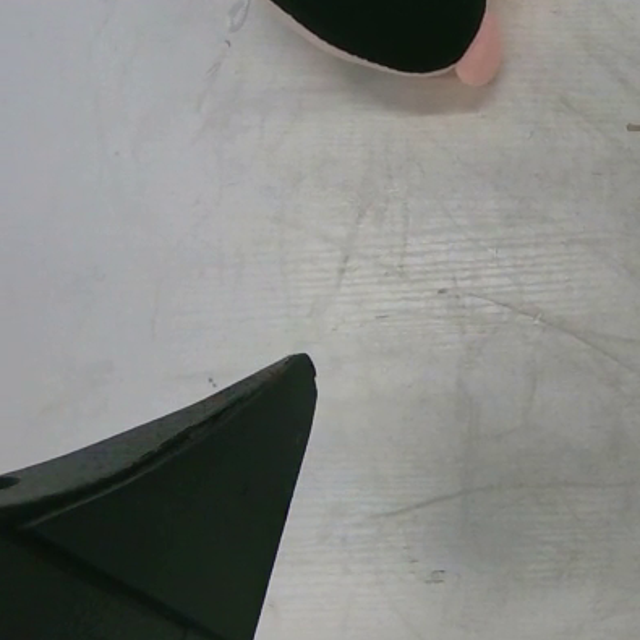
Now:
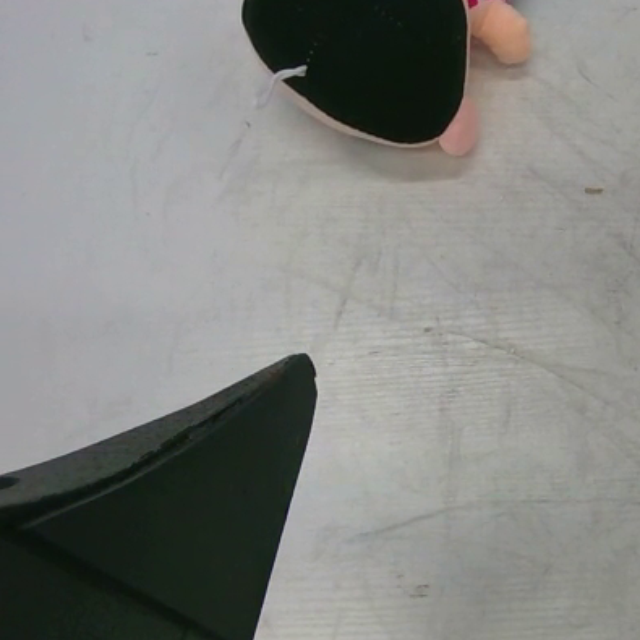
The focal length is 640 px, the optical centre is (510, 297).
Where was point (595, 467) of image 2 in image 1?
[629, 447]
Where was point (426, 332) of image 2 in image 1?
[441, 294]
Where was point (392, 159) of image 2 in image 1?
[400, 87]
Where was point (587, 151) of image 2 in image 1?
[631, 78]
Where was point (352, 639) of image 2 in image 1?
[363, 624]
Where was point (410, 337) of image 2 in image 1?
[423, 300]
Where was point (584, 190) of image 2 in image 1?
[625, 127]
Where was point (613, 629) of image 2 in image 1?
out of view
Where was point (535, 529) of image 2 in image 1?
[561, 513]
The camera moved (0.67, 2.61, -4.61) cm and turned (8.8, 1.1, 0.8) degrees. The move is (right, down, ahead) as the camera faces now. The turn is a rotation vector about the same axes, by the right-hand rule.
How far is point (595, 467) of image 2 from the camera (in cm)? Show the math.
In image 1: (629, 447)
Lens distortion: small
Without the rotation = (629, 447) rotated by (-8.8, -1.1, -0.8) degrees = (625, 553)
Disparity in y = 553 - 467 = 86 px
Pixels from centre = 553 - 297 = 256 px
Depth = (focal length * move down - pixels from centre * move ahead) / disparity = (640 * 2.61 - 256 * (-4.61)) / 86 = (1670.4 - (-1180.16)) / 86 = 2850.56 / 86 = 33.1 cm
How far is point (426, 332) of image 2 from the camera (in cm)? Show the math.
In image 1: (441, 294)
Lens distortion: small
Without the rotation = (441, 294) rotated by (-8.8, -1.1, -0.8) degrees = (428, 394)
Disparity in y = 394 - 332 = 62 px
Pixels from centre = 394 - 297 = 97 px
Depth = (focal length * move down - pixels from centre * move ahead) / disparity = (640 * 2.61 - 97 * (-4.61)) / 62 = (1670.4 - (-447.17)) / 62 = 2117.57 / 62 = 34.2 cm
